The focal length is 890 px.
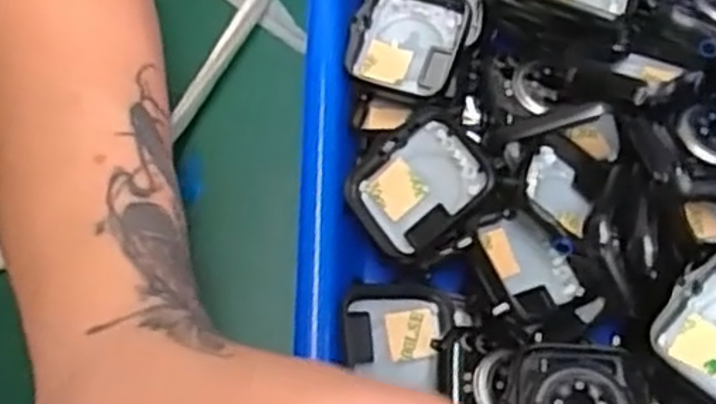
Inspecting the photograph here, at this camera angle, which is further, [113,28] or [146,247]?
[113,28]

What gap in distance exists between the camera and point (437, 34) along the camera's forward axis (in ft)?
1.04

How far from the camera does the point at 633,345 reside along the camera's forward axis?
0.822 feet

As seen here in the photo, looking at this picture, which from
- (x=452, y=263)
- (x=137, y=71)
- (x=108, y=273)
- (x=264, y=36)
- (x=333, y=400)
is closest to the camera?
(x=333, y=400)

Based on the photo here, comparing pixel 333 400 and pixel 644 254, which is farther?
pixel 644 254

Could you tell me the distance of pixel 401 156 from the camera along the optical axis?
29.0cm

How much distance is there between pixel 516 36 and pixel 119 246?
177 mm

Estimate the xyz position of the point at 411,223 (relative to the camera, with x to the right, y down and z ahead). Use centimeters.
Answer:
(1.7, 0.7, 28.5)

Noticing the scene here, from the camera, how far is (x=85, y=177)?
0.728ft

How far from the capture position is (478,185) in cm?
27.7

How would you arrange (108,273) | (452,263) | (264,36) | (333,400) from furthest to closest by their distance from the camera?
1. (264,36)
2. (452,263)
3. (108,273)
4. (333,400)

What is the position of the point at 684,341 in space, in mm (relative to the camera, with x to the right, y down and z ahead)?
(92, 39, 251)

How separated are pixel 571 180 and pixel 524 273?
0.04 metres

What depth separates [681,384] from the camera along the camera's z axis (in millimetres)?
242

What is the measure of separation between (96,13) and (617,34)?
16.7cm

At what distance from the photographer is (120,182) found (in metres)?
0.22

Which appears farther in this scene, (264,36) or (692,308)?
(264,36)

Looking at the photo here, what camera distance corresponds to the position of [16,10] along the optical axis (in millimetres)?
252

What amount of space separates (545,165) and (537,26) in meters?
0.06

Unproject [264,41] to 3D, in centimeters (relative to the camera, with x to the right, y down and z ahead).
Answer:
(-3.6, -6.3, 35.1)

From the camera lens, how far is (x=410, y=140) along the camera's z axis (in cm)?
28.9

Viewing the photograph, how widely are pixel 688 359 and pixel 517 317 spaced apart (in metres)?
0.05

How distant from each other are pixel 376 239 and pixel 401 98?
0.05 meters
